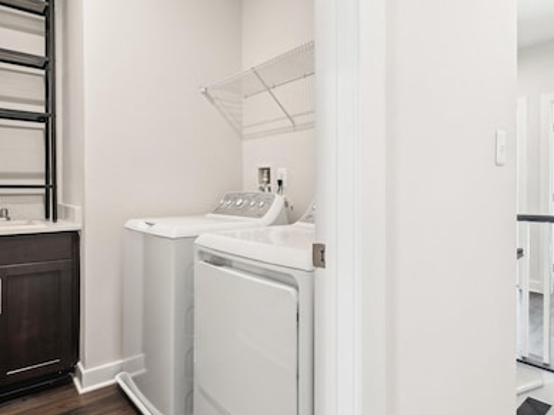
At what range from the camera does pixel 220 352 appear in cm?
138

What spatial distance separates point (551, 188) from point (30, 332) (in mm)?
4401

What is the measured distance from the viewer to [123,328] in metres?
2.33

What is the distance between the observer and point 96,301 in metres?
2.31

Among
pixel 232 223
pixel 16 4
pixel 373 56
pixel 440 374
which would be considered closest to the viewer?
pixel 373 56

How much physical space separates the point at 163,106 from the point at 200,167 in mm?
448

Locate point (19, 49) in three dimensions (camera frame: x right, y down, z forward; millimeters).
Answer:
(-1629, -1025, 2652)

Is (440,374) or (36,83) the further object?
(36,83)

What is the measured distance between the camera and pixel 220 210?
2518mm

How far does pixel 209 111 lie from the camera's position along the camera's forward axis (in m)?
2.70

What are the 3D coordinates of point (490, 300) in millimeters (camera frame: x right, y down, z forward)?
(751, 323, 1322)

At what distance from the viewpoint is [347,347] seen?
90cm

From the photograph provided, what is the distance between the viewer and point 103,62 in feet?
7.47

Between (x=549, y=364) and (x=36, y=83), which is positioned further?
(x=36, y=83)

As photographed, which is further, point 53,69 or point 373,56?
point 53,69

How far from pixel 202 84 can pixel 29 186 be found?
3.96ft

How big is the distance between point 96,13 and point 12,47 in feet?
2.56

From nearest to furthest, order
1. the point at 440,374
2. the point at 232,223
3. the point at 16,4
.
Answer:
the point at 440,374
the point at 232,223
the point at 16,4

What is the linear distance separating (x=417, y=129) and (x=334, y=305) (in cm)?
51

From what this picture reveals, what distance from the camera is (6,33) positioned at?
2.61 m

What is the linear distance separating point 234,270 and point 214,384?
1.37ft

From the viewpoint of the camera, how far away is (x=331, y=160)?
0.89 metres

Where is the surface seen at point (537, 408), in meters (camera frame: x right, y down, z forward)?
(1.36, 1.04, 1.96)
